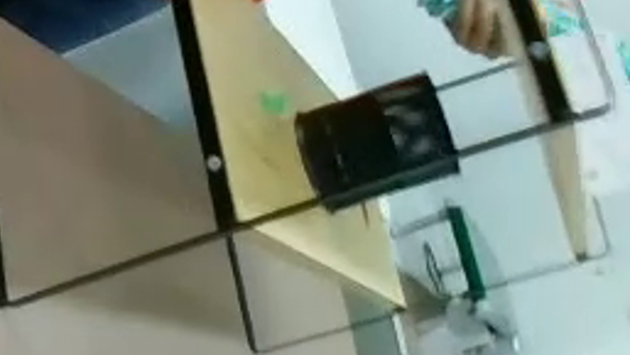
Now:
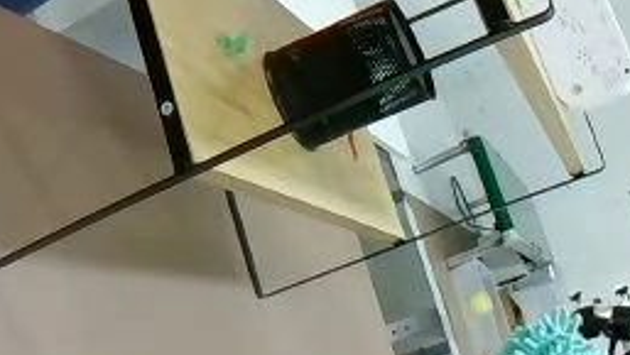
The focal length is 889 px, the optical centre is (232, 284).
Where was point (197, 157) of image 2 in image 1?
[241, 215]
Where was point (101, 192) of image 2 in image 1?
[115, 235]
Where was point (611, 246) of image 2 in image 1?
[578, 324]
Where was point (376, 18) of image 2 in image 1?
[408, 90]
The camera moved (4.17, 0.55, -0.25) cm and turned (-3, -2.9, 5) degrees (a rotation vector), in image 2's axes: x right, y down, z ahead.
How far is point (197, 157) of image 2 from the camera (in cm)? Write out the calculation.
Match in image 1: (241, 215)
Lens distortion: small
With the camera's turn undone = (241, 215) rotated by (3, 2.9, -5) degrees = (278, 165)
Disparity in x = 278 - 197 = 81 px
Pixels from centre = 278 - 232 = 46 px
Depth = (focal length · move right - pixels from centre · move ahead) / disparity = (889 · 4.17 - 46 · (-0.25)) / 81 = (3707.13 - (-11.5)) / 81 = 3718.63 / 81 = 45.9 cm
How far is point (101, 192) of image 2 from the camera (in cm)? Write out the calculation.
Match in image 1: (115, 235)
Lens distortion: small
With the camera's turn undone = (115, 235) rotated by (3, 2.9, -5) degrees = (154, 197)
Disparity in x = 154 - 101 = 53 px
Pixels from centre = 154 - 232 = -78 px
Depth = (focal length · move right - pixels from centre · move ahead) / disparity = (889 · 4.17 - (-78) · (-0.25)) / 53 = (3707.13 - 19.5) / 53 = 3687.63 / 53 = 69.6 cm
